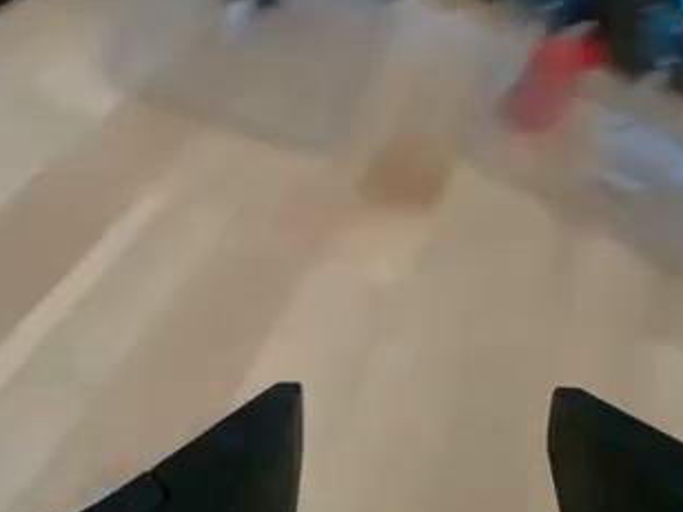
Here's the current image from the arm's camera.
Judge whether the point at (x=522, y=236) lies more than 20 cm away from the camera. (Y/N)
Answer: Y
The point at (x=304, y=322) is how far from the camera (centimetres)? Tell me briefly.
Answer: The distance from the camera to the point at (x=304, y=322) is 35 cm.
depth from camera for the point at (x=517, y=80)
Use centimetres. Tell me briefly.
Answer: Along the camera's viewing axis, the point at (x=517, y=80) is 50 cm out.
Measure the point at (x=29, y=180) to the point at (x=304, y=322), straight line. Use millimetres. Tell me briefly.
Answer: The point at (x=304, y=322) lies at a distance from the point at (x=29, y=180) of about 153 mm.
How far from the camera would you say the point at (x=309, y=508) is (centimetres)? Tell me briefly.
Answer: The camera is separated from the point at (x=309, y=508) by 28 cm.
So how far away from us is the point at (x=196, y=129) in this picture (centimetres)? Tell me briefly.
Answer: Measured from the camera, the point at (x=196, y=129) is 42 cm away.
